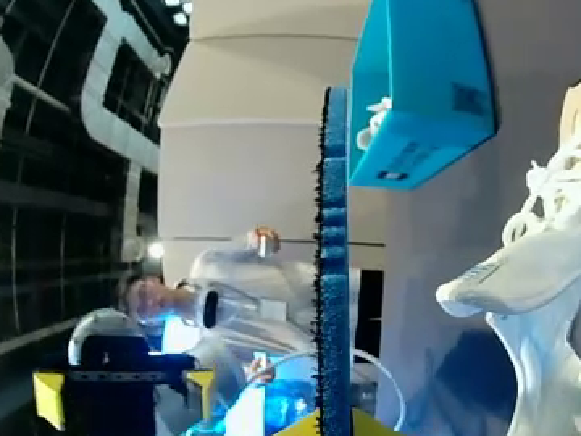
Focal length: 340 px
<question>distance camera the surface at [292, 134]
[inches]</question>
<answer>74.3 in.</answer>
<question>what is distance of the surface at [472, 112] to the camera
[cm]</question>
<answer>36.9 cm.</answer>
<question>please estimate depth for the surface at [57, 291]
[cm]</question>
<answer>450.3 cm.</answer>
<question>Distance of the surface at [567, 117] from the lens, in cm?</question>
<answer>16.9 cm.</answer>
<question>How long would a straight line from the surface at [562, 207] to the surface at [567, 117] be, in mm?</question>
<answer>80 mm.</answer>
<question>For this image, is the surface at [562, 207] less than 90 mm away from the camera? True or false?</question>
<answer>False.</answer>
